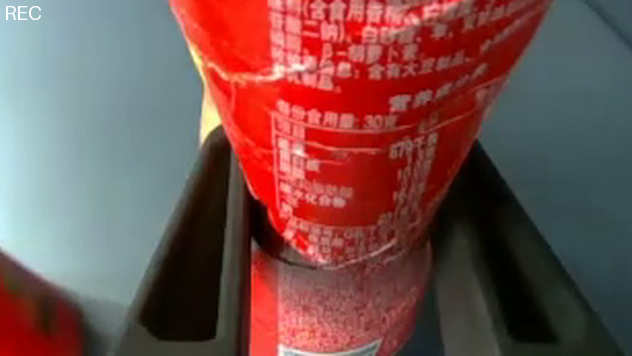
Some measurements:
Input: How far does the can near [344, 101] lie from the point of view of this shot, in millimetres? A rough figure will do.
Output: 73
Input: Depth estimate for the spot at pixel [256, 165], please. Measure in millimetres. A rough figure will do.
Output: 90
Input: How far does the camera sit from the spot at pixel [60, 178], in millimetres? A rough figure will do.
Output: 279
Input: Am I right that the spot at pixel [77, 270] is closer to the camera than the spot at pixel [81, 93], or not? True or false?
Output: true
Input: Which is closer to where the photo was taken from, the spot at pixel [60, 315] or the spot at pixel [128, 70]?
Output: spot at pixel [60, 315]
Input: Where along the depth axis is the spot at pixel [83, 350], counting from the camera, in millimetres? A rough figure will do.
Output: 236
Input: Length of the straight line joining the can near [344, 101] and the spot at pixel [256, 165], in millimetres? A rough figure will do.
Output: 22
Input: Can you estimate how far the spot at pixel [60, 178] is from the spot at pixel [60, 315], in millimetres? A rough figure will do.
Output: 75
